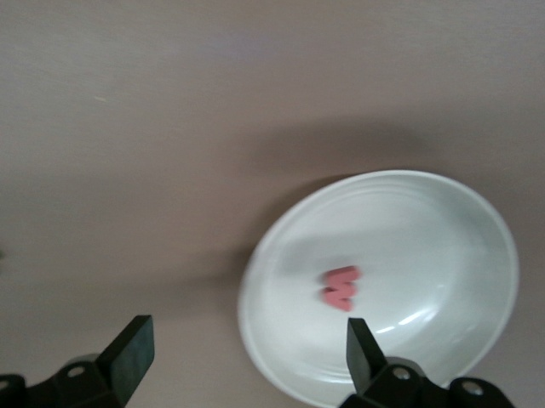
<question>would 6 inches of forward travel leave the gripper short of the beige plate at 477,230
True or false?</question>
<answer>False.</answer>
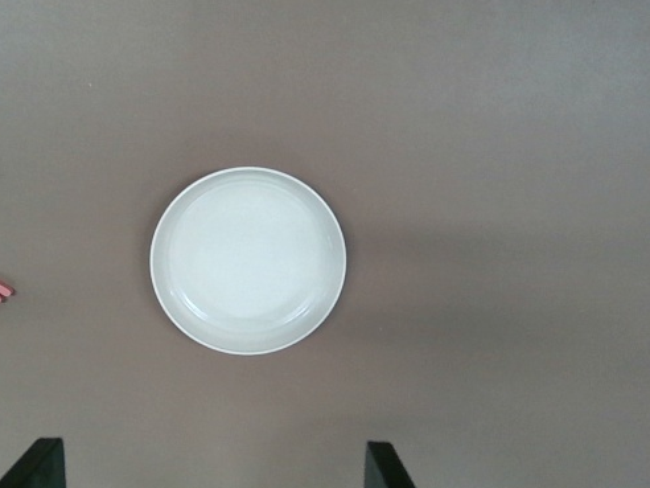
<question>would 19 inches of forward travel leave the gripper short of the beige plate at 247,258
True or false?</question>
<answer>False.</answer>
